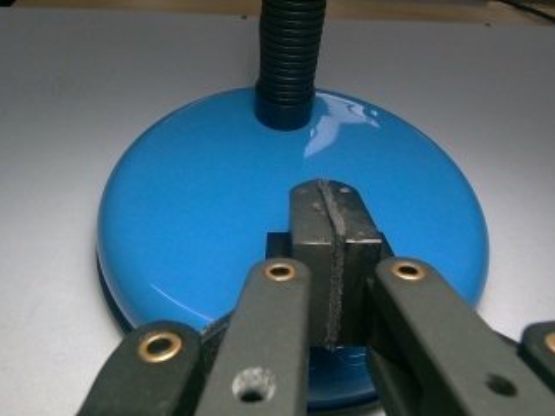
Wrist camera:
- The surface at (321,357) is how far from the camera (millimetres)? No need to be exact. Leave out the unit.
= 98
- I need to know: is the surface at (396,198) nearer the camera than the surface at (434,118) is? Return a boolean.
= true
- Give me the range from the camera to the surface at (309,92). Use millimetres. No need to be exact. Leave out the unit.
= 151
- Which is the more faraway one, the surface at (273,42) or the surface at (323,71)?
= surface at (323,71)
- Work out how far the surface at (2,139) is from the camera's viewpoint. Use millimetres. No need to be exact. Leave out the unit.
= 178
- Work out how far the surface at (396,198) is from the surface at (321,357). Use millimetres. No need to be exact. Leave out the unit.
= 64
- Kindly provide the distance between the surface at (309,92) and the surface at (273,42). Use millimetres. No need to be exact. Leave out the unit.
= 25
